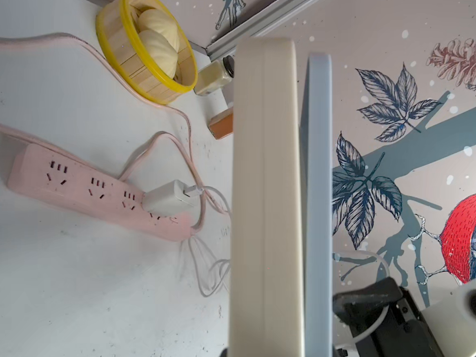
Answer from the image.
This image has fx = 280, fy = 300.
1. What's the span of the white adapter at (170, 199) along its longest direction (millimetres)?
76 mm
